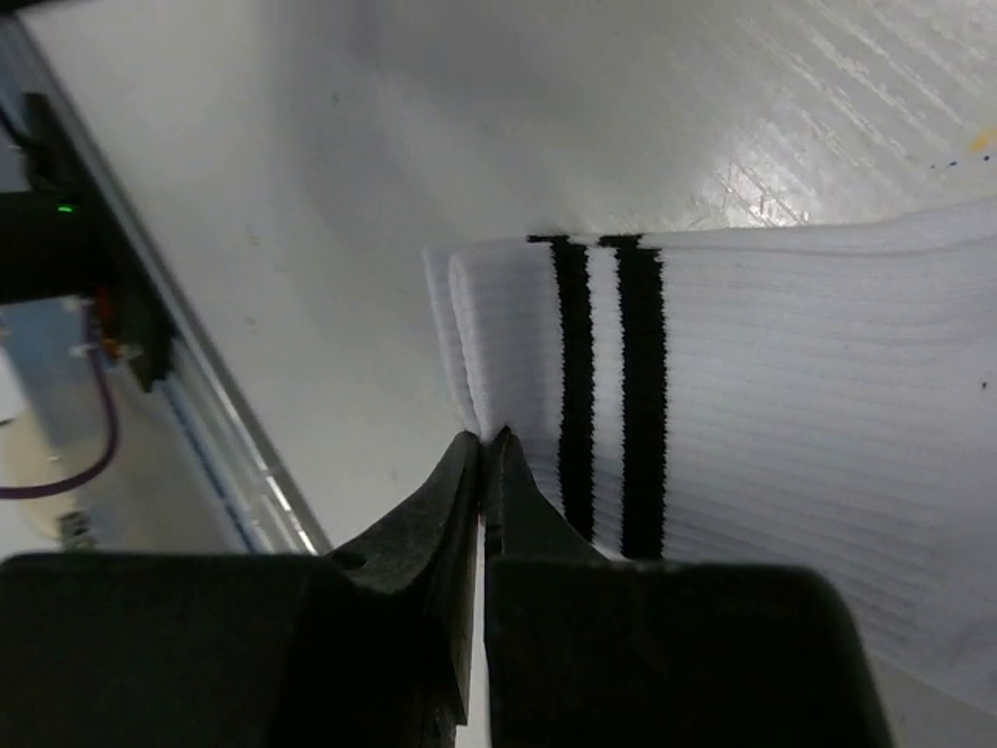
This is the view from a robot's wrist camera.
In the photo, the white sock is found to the right of the gripper.
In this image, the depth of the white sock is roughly 5 inches.
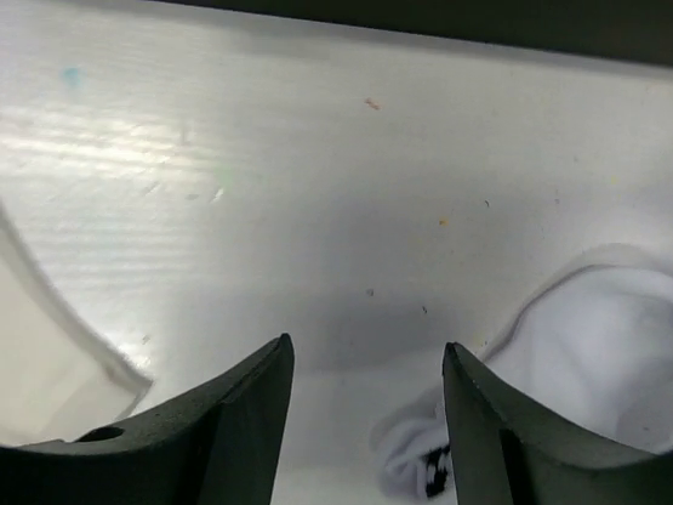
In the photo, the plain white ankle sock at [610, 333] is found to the right of the gripper.
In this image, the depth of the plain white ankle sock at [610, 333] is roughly 10 inches.
